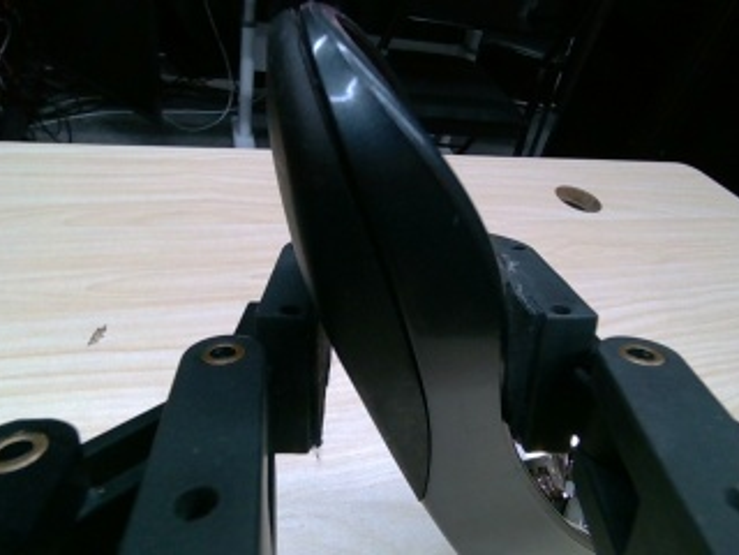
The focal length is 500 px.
Check: the surface at (172, 197) nearer than 800 millimetres to camera? Write 1 for yes and 0 for no.
1
Camera distance of the surface at (698, 260) (mm)? No need to be exact.
479 millimetres
What depth would a depth sensor at the camera report for the surface at (495, 368) (mm)? No need to be exact.
78 millimetres
Please tell me whether the surface at (453, 331) or the surface at (536, 530) is farther from the camera.
the surface at (536, 530)
What is the distance between the camera and the surface at (458, 338) (mm)? No need to be exact.
75 millimetres
